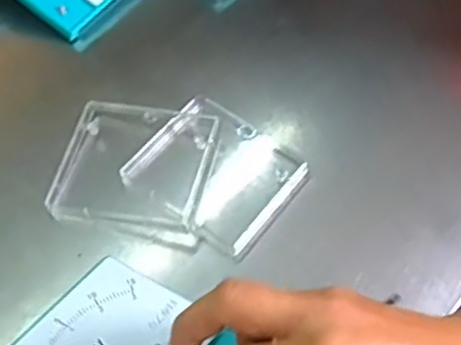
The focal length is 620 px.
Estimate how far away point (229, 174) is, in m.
0.409
